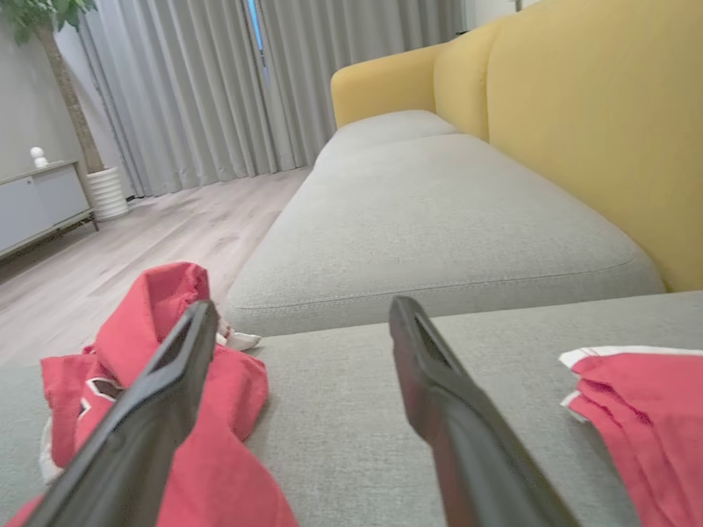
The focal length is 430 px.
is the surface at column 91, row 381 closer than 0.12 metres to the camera no
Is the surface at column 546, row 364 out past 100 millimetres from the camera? yes
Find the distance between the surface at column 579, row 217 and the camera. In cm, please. 62.4 centimetres
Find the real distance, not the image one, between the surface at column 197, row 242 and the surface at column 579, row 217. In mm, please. 1809 millimetres
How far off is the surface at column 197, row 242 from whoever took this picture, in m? 2.081 metres
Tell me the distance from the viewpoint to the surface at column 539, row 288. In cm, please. 51.9 centimetres
